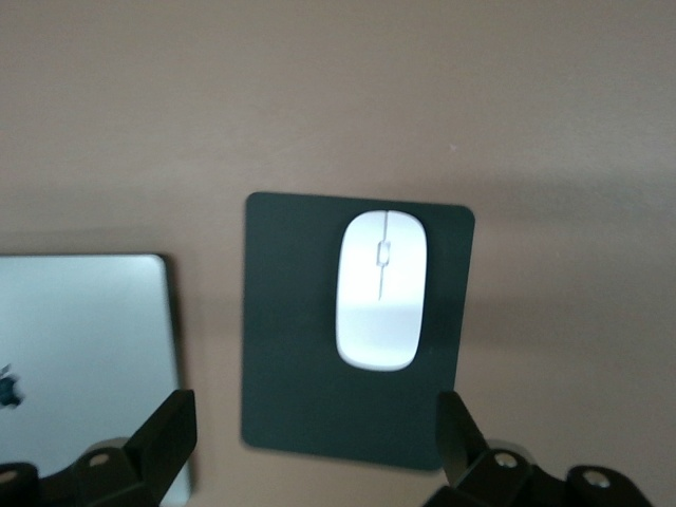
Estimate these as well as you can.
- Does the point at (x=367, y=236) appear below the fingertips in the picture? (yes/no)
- no
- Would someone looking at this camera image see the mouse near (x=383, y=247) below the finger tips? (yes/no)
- no
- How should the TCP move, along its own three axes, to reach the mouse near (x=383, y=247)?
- 3.8 cm right, 5.9 cm up, 11.5 cm forward
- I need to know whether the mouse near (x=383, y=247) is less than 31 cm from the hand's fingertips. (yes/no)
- yes
